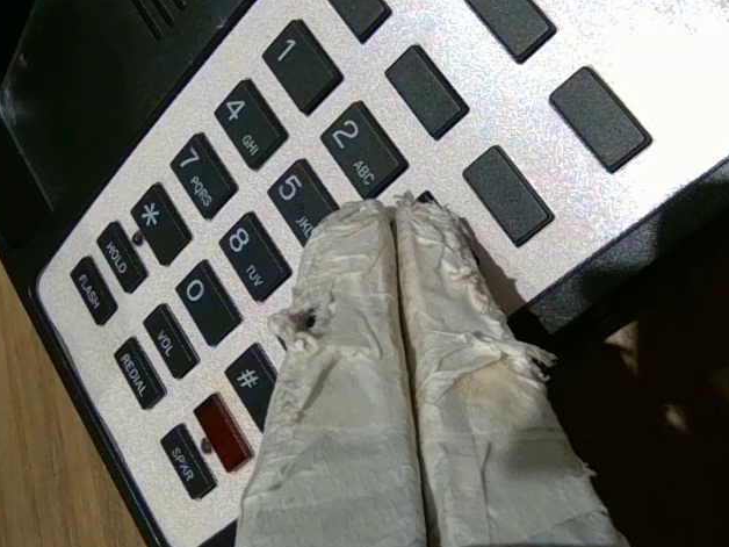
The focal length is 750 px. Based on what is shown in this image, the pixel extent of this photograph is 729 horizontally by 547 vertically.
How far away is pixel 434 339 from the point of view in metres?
0.09

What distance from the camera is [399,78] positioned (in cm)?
12.6

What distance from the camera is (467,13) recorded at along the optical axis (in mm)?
121

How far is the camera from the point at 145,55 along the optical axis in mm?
152

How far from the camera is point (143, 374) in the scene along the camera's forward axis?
0.16 metres

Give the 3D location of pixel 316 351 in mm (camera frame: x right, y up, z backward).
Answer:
(-6, -10, -91)

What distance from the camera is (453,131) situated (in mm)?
122

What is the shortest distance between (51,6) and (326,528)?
154 millimetres

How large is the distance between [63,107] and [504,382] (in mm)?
136

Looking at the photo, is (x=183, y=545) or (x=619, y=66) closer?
(x=619, y=66)

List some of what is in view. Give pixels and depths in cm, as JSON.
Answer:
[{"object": "keypad", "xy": [276, 196], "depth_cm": 13.8}]

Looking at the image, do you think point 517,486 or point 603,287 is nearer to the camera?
point 517,486

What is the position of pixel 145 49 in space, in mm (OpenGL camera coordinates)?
(-46, 46, -152)

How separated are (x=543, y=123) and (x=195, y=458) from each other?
0.09 metres

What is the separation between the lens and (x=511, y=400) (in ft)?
0.28

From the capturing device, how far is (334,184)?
0.13 meters

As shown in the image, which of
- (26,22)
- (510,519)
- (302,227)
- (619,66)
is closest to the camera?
(510,519)

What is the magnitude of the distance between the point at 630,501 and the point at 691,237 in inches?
2.77
